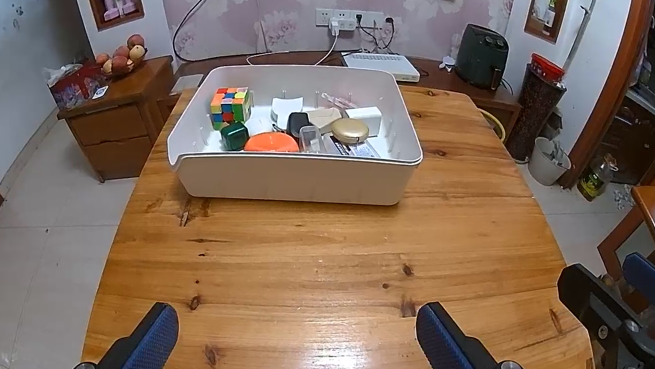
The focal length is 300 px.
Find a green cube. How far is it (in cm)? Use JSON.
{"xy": [235, 136], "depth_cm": 43.2}
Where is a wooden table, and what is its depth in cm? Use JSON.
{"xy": [318, 266], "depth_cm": 33.7}
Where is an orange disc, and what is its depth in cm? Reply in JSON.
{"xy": [270, 143], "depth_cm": 40.0}
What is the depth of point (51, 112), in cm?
182.9
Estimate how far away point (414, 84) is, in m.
1.167
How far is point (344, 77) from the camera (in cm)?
47.2
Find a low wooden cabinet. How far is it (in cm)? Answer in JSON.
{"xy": [121, 113], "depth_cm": 105.8}
